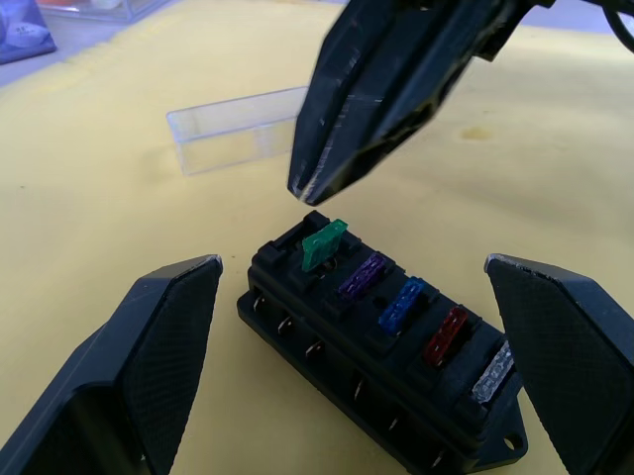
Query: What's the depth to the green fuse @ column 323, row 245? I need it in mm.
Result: approximately 132 millimetres
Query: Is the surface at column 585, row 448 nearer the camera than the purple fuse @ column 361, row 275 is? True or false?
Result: true
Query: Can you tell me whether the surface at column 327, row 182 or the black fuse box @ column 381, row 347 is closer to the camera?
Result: the surface at column 327, row 182
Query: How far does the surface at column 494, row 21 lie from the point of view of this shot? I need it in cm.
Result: approximately 9 centimetres
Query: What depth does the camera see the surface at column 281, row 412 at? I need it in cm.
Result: approximately 13 centimetres
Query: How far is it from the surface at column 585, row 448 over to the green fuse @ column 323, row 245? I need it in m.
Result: approximately 0.09 metres
